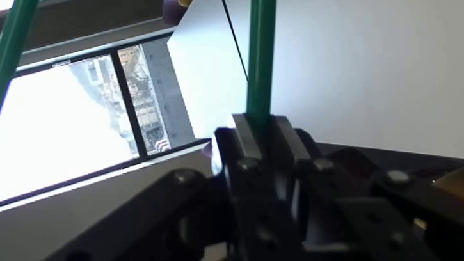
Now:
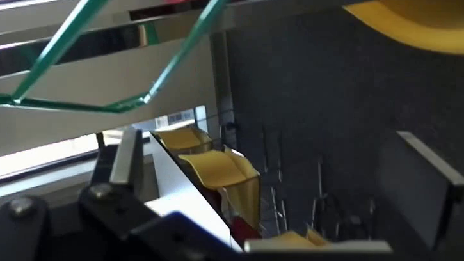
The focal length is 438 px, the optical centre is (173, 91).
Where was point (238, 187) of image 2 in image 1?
out of view
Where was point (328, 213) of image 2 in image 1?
out of view
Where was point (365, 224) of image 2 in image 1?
out of view
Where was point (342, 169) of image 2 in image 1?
out of view
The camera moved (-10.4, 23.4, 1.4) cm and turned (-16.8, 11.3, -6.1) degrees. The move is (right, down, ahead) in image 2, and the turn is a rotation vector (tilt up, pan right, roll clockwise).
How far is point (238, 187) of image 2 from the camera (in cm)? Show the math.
In image 1: out of view, so can't triangulate
Depth ≈ 244.7 cm
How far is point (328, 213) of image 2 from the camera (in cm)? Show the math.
In image 1: out of view, so can't triangulate
Depth ≈ 250.0 cm
